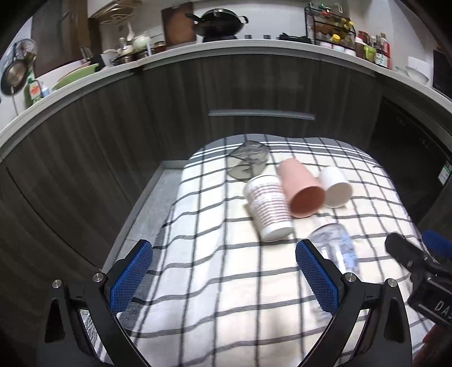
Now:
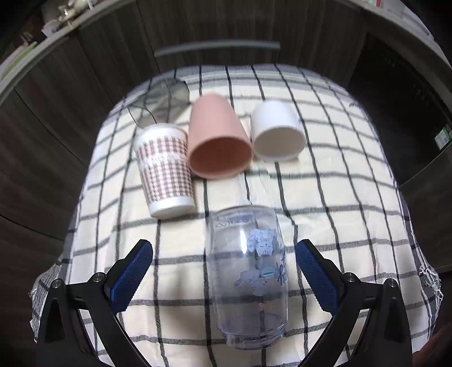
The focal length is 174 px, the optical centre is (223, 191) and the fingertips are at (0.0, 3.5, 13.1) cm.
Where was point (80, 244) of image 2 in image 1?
[175, 259]
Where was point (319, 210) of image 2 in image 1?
[362, 237]
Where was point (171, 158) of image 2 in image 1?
[280, 197]
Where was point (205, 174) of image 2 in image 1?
[294, 213]
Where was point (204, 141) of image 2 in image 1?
[304, 187]
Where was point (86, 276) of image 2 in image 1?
[180, 289]
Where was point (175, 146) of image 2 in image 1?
[281, 190]
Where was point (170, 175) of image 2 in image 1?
[280, 208]
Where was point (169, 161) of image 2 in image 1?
[280, 198]
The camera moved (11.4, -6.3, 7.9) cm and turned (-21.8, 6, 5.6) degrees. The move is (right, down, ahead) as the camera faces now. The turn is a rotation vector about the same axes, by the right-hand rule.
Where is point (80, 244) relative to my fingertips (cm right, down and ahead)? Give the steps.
Same point in image 1: (175, 259)
Lens distortion: too large to triangulate
Depth by eye ~ 18.4 cm
Right of the camera ~ -21.3 cm
Down from the camera ~ 7.9 cm
Offset = (right, down, depth) - fingertips = (-21.3, 7.9, 18.4) - (0.0, 3.5, 13.1) = (-21.3, 4.4, 5.3) cm
If I closed now, would that point be between the fingertips? no
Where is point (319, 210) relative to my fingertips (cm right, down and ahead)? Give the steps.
Same point in image 1: (362, 237)
Lens distortion: too large to triangulate
Depth by eye ~ 19.8 cm
Right of the camera ~ 12.3 cm
Down from the camera ~ 2.4 cm
Offset = (right, down, depth) - fingertips = (12.3, 2.4, 19.8) - (0.0, 3.5, 13.1) = (12.3, -1.1, 6.7) cm
If I closed now, would that point be between the fingertips? no
